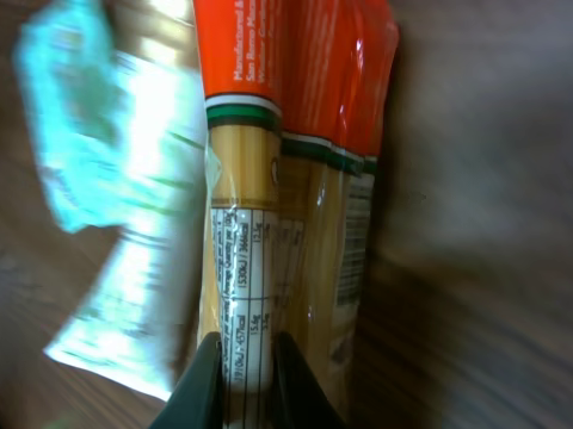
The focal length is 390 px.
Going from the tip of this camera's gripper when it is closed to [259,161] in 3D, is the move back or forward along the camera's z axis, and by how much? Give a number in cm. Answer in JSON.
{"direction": "back", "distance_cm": 1.9}

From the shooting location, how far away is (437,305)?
5.69 inches

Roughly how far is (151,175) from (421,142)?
105 millimetres

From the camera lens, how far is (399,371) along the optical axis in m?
0.154

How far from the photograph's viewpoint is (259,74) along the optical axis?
0.078 meters

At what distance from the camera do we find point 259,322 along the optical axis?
75 mm

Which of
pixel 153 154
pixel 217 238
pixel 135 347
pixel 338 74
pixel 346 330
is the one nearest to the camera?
pixel 217 238

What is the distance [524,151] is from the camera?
12.7 centimetres

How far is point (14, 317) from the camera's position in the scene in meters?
0.325

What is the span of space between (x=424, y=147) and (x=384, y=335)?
2.88 inches

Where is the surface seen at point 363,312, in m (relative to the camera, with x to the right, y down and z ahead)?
(0.030, 0.039, 0.159)

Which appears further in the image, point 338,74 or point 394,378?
point 394,378

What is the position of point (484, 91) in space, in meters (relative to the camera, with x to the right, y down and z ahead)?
(0.063, -0.040, 0.130)

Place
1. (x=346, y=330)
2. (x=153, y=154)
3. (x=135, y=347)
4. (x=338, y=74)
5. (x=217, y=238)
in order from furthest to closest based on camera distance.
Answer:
(x=135, y=347)
(x=153, y=154)
(x=346, y=330)
(x=338, y=74)
(x=217, y=238)

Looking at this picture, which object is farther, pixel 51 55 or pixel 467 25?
pixel 51 55

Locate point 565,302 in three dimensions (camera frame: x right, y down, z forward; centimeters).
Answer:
(8.4, 2.7, 12.6)

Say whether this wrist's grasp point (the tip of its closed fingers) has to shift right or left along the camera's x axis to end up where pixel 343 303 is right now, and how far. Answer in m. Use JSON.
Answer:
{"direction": "right", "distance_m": 0.027}

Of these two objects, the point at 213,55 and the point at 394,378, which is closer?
the point at 213,55

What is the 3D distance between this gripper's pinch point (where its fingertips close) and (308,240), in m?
0.036

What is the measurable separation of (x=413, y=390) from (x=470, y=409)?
0.019 m

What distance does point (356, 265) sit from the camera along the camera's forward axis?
12.8 cm

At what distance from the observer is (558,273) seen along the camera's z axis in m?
0.126

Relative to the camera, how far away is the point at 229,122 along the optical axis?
76 millimetres

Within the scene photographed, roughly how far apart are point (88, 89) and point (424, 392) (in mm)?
204

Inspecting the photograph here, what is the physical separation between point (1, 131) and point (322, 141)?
321 mm

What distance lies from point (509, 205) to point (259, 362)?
0.325 feet

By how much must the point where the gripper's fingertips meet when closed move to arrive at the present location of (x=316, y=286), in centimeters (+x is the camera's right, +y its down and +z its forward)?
(1.9, -1.4, 2.0)
